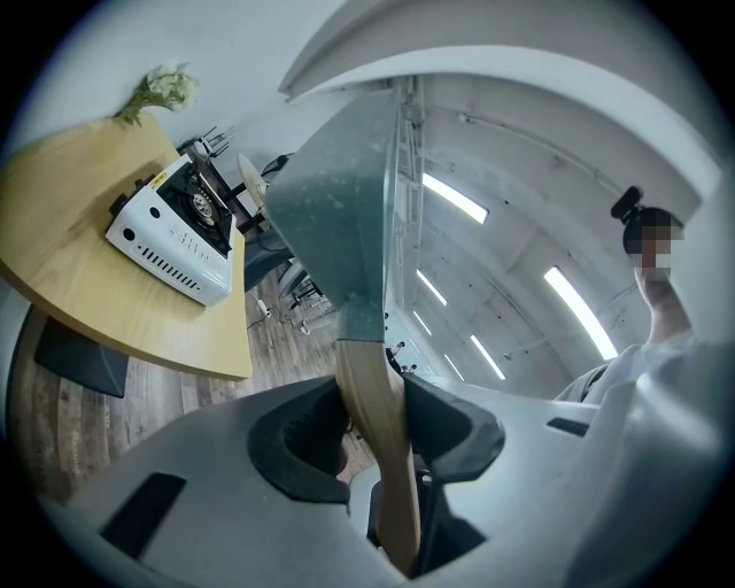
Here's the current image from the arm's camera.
1. How far off is the handle at (371,378) from whoever took this picture? Use centimeters.
7.8 centimeters.
2. Which is at less depth: the surface at (495,169) or the pan at (340,219)?
The pan at (340,219).
3. What is the distance between the handle at (371,378) and the pan at (340,219), measured point to point? Use centimeters.
7.4 centimeters.
4. Pick the farther one: the surface at (247,370) or the surface at (354,179).
The surface at (247,370).
5. Need depth of the surface at (414,134) from the camera. Use centimeters.
218.8 centimeters.
6. hey which is further back, the surface at (518,249) or the surface at (463,365)
The surface at (463,365).
